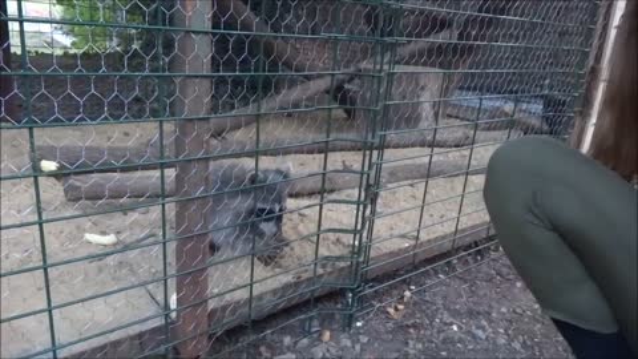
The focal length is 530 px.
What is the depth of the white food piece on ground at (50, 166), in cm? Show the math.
Edges: (39, 164), (59, 166)
True span ≈ 10.0 cm
Span in pixels = √((59 - 39)² + (166 - 164)²) = 20 px
Depth = focal length × true span / span in pixels = 530 × 10.0 / 20 = 265.0 cm
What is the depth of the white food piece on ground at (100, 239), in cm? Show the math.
Edges: (83, 238), (118, 240)
True span ≈ 14.9 cm
Span in pixels = √((118 - 83)² + (240 - 238)²) = 35 px
Depth = focal length × true span / span in pixels = 530 × 14.9 / 35 = 225.6 cm
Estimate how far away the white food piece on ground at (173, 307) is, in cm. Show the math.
Edges: (173, 293), (172, 319)
True span ≈ 9.1 cm
Span in pixels = √((173 - 172)² + (319 - 293)²) = 26 px
Depth = focal length × true span / span in pixels = 530 × 9.1 / 26 = 185.5 cm
